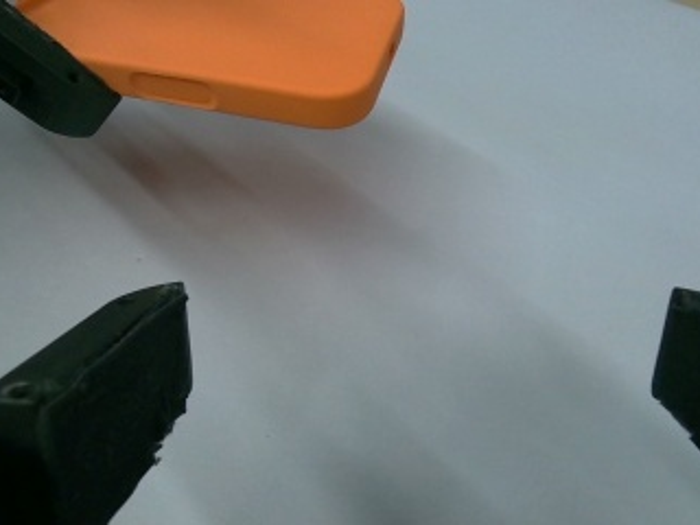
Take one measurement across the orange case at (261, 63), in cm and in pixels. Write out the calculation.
True size ≈ 8.8 cm
Endpoints: (84, 63), (390, 63)
Apparent size = 390 − 84 = 306 px
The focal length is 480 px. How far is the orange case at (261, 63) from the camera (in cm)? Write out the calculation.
Distance from the camera = focal length × true size ÷ apparent size = 480 × 8.8 ÷ 306 = 13.8 cm
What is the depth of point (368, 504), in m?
0.136
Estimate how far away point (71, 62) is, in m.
0.130
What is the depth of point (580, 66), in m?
0.273
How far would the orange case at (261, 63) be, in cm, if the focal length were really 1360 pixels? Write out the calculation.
Distance from the camera = focal length × true size ÷ apparent size = 1360 × 8.8 ÷ 306 = 39.1 cm
